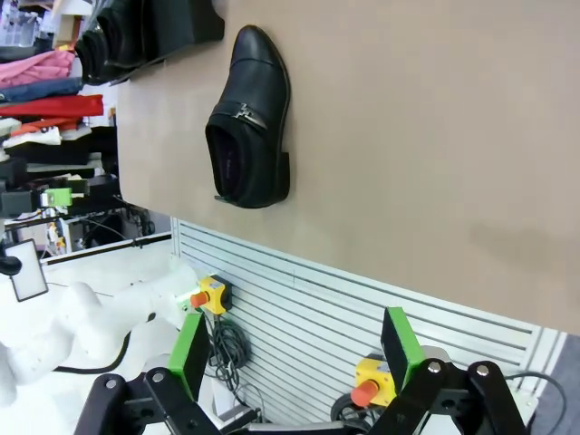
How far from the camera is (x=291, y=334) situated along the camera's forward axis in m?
0.732

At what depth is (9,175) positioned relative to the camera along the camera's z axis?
33.2cm

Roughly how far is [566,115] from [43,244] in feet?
12.455

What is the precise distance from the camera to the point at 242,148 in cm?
40.6

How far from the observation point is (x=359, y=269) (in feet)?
1.379

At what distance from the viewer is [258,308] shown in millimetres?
794

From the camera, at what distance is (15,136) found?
1.306m

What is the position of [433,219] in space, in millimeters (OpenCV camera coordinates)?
(157, -3, 341)

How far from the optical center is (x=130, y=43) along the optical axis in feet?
1.656

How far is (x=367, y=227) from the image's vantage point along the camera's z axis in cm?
40.0

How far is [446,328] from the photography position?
18.93 inches

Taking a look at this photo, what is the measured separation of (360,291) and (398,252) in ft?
0.746

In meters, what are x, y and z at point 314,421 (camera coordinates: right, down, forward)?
(0.059, 0.518, 0.745)

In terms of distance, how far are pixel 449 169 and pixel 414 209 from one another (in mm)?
63

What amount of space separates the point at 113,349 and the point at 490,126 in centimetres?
86.6

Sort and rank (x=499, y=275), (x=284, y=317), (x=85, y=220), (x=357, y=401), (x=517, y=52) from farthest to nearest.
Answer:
1. (x=85, y=220)
2. (x=284, y=317)
3. (x=357, y=401)
4. (x=499, y=275)
5. (x=517, y=52)

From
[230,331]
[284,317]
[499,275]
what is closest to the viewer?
[499,275]

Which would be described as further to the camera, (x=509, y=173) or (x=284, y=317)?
(x=284, y=317)

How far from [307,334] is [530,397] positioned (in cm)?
47.8

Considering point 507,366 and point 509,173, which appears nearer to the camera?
point 509,173

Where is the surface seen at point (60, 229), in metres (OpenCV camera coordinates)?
(-2.084, 0.069, 2.462)

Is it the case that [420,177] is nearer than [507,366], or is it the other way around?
[420,177]

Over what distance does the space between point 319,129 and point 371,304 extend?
0.332 metres
